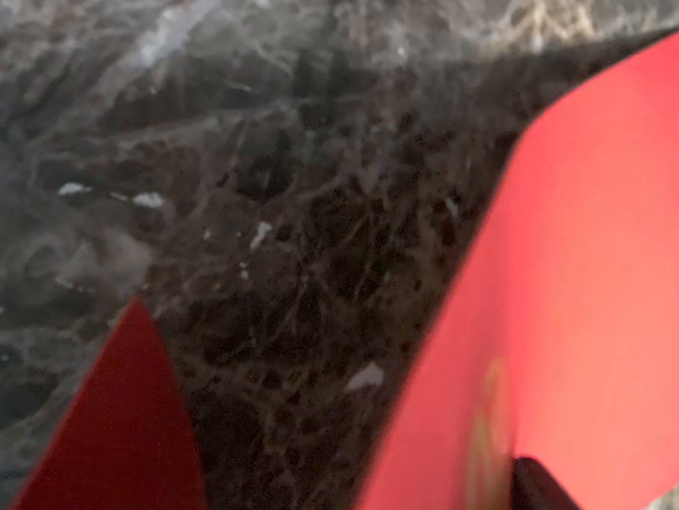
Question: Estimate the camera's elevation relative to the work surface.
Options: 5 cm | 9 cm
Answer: 9 cm

